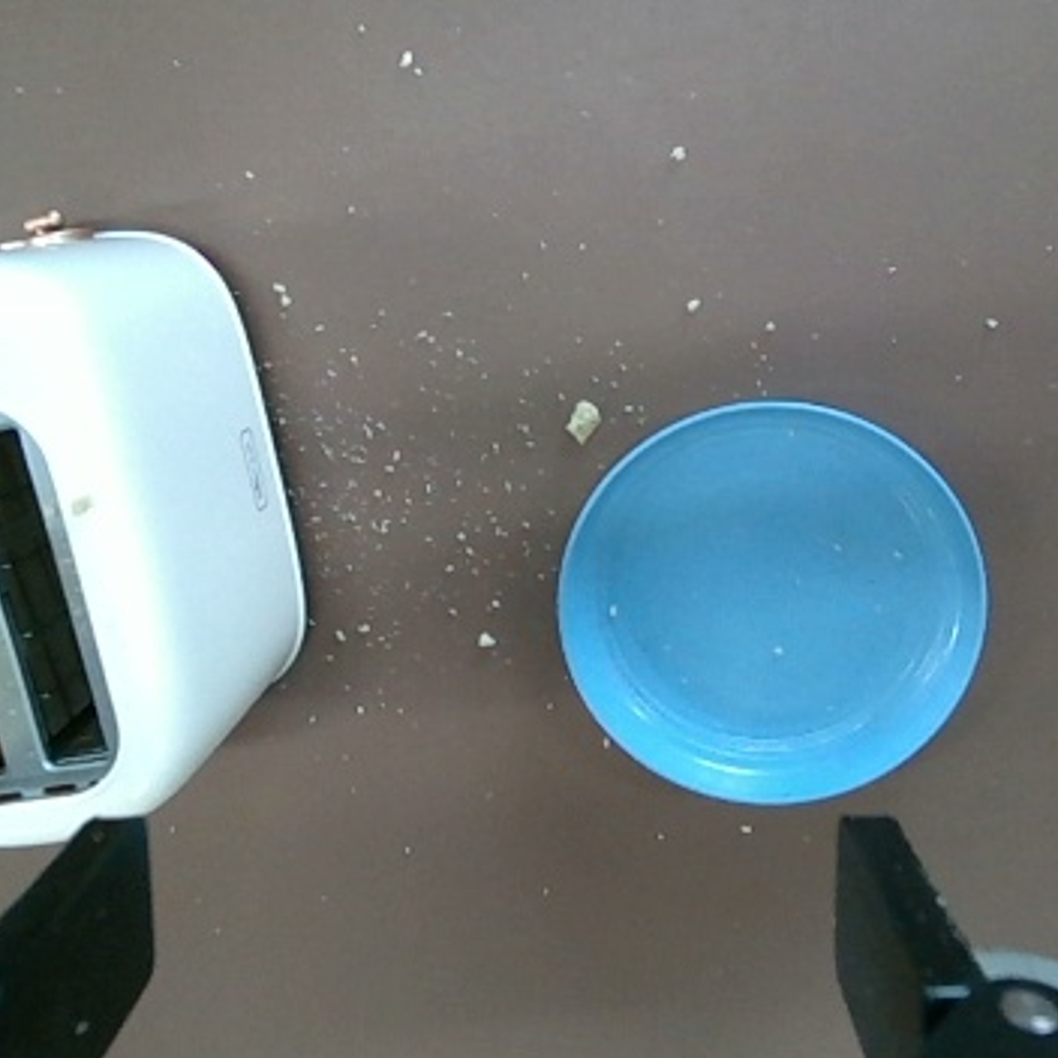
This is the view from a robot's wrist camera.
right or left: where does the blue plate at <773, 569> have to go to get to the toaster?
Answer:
left
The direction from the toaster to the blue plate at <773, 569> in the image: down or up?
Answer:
down
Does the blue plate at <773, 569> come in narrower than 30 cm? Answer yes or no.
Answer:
yes
